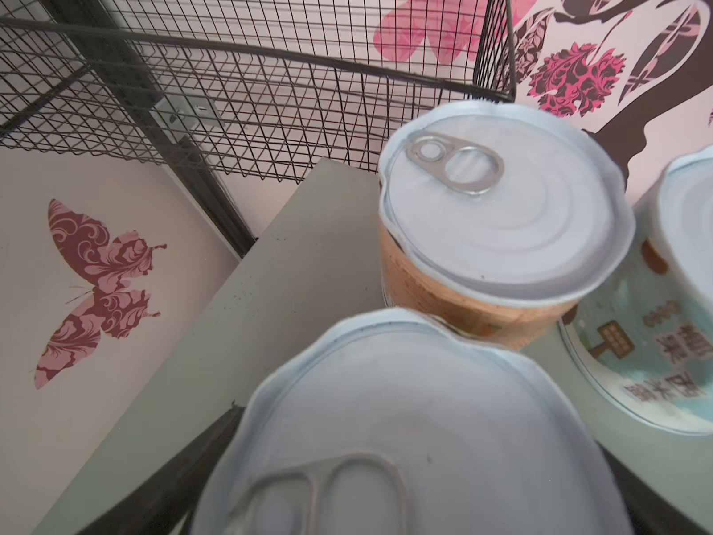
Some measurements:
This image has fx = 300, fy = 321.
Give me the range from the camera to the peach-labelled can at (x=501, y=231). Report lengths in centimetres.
Its depth is about 7.9 cm.
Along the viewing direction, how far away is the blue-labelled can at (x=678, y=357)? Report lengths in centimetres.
7.6 cm from the camera.
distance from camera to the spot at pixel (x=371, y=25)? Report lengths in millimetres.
Estimated at 276 mm.
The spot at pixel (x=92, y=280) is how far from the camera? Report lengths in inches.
14.8 in.
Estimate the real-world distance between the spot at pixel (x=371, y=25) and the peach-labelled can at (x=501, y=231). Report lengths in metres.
My estimate is 0.286 m.
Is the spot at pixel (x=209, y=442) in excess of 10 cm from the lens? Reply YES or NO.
NO
